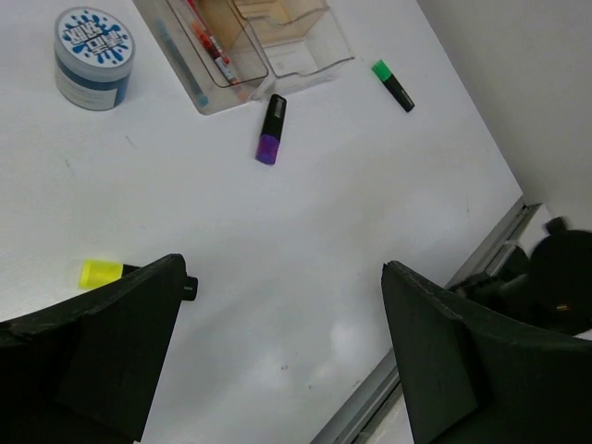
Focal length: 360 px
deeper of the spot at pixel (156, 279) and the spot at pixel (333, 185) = the spot at pixel (333, 185)
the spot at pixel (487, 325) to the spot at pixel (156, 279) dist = 99 millimetres
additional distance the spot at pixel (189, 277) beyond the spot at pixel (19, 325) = 289 millimetres
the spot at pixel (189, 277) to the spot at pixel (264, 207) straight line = 130 millimetres
